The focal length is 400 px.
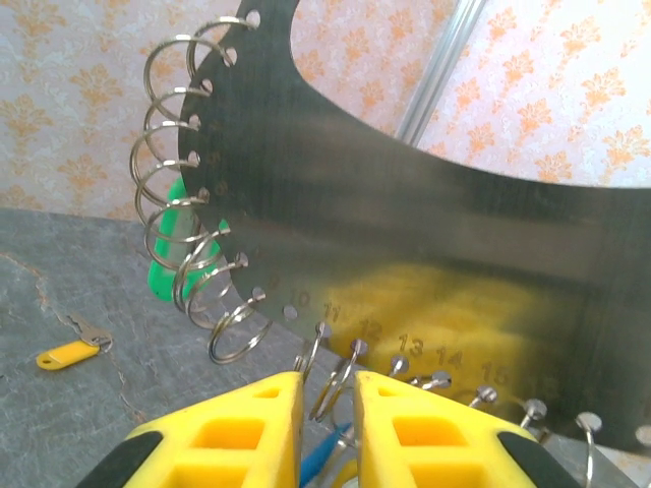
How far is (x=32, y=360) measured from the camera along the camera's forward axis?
31.6 centimetres

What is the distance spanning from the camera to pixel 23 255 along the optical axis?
0.419 m

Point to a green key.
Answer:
(165,272)

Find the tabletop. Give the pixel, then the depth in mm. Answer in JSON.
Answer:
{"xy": [62, 254], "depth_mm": 445}

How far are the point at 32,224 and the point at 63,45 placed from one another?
0.728 ft

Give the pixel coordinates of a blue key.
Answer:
(322, 447)

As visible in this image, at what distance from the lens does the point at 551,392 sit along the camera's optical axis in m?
0.081

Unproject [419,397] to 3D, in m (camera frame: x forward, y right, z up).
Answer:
(0.076, 0.017, -0.030)

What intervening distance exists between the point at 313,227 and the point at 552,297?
5.2 centimetres

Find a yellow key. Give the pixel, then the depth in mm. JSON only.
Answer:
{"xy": [66, 356], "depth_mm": 324}

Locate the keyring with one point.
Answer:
(356, 351)

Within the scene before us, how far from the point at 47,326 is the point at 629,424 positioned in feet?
1.357

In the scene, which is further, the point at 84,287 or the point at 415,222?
the point at 84,287

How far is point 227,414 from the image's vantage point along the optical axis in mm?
71

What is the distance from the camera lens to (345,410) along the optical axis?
1.298ft

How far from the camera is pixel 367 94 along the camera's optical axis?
2.401 feet

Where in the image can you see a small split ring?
(332, 388)

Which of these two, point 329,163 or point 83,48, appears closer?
point 329,163

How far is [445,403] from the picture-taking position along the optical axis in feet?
0.241

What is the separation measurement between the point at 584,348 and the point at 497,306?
1.7 centimetres

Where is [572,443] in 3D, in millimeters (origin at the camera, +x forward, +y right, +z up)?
(493, 304, -254)

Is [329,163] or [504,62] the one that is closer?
[329,163]

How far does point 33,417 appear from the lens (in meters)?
0.278
